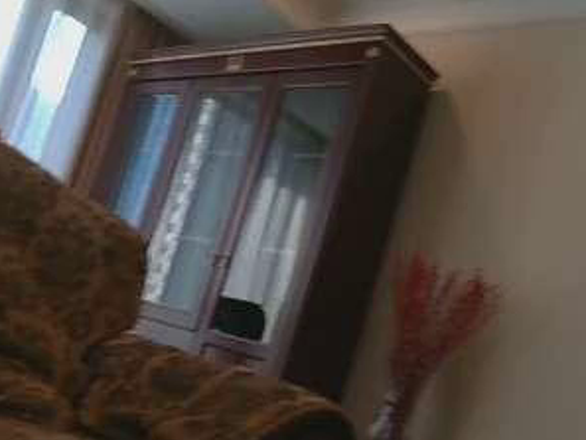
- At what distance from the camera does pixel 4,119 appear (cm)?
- 360.3 cm.
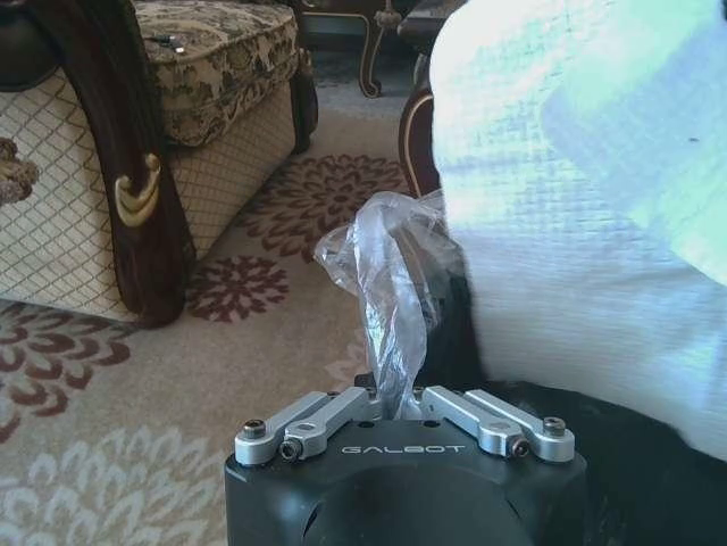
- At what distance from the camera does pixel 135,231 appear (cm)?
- 71.4 cm.
